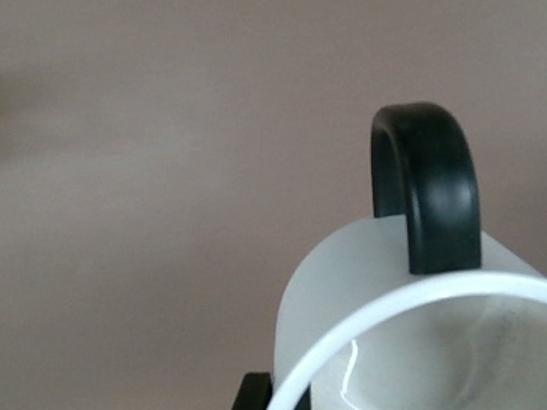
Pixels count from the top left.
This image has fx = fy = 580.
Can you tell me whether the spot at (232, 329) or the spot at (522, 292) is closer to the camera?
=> the spot at (522, 292)
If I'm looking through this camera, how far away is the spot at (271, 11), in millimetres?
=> 452 millimetres
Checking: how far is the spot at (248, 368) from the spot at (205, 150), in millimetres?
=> 182 millimetres
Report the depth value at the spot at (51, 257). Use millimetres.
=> 502 millimetres
